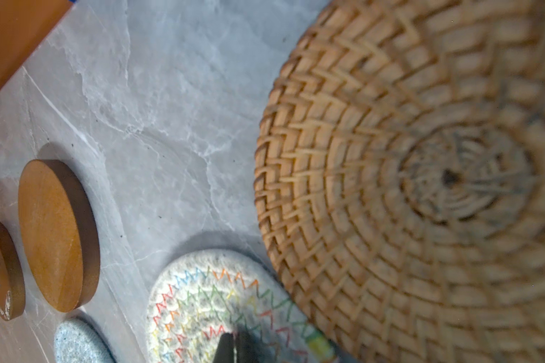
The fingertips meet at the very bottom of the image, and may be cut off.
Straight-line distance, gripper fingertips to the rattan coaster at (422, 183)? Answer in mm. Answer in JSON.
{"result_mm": 81}

